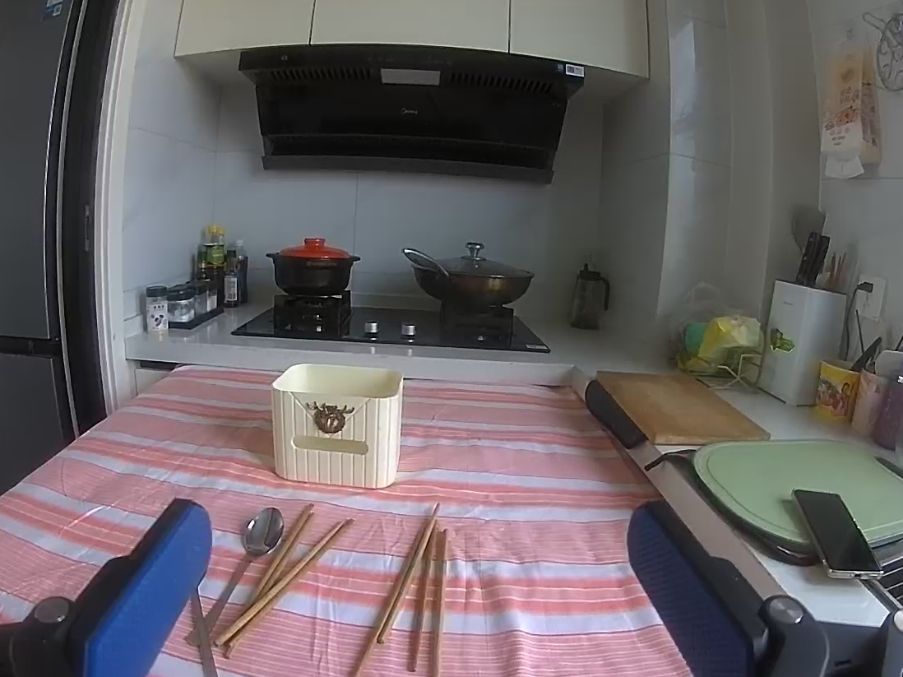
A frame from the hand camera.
<question>From the camera, how far is the cream ribbed basket at pixel (336, 419)? No need to be exact. Reply in plain English.</question>
<answer>The camera is separated from the cream ribbed basket at pixel (336, 419) by 61 centimeters.</answer>
<question>For a 7 centimeters opening, is the cream ribbed basket at pixel (336, 419) narrow enough? (Y/N)</question>
<answer>N</answer>
<question>Work out how far the spoon at pixel (263, 530) is from the camera's viewpoint. No need to be exact. Reply in plain English.</question>
<answer>The camera sees the spoon at pixel (263, 530) at a depth of 50 centimeters.</answer>
<question>please estimate depth for the wooden cutting board at pixel (670, 408)
No need to be exact. Reply in plain English.</question>
<answer>The depth of the wooden cutting board at pixel (670, 408) is 76 centimeters.</answer>
